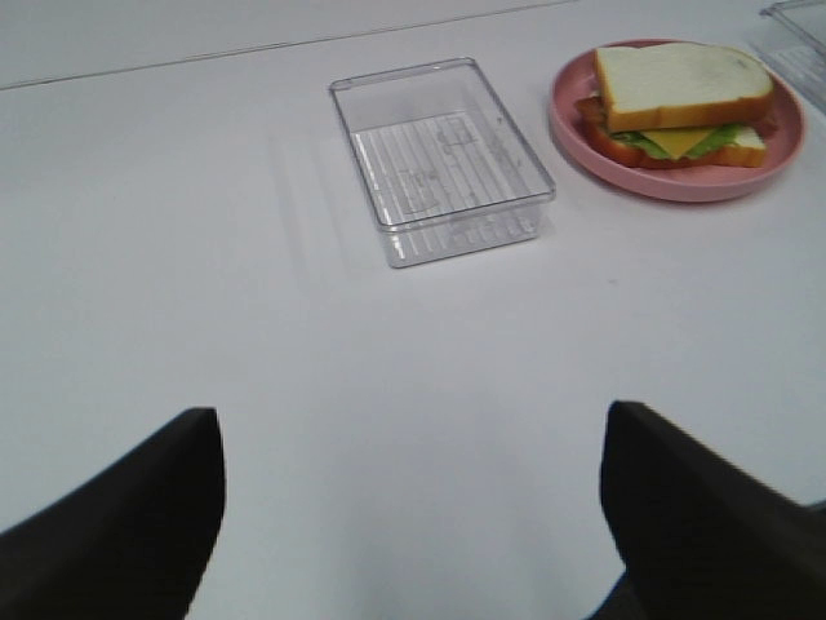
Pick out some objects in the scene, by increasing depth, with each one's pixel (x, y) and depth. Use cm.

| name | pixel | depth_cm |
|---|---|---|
| sandwich | [666, 105] | 50.3 |
| clear plastic basket | [445, 171] | 54.5 |
| pink plate | [577, 80] | 60.1 |
| clear plastic basket | [793, 40] | 66.6 |

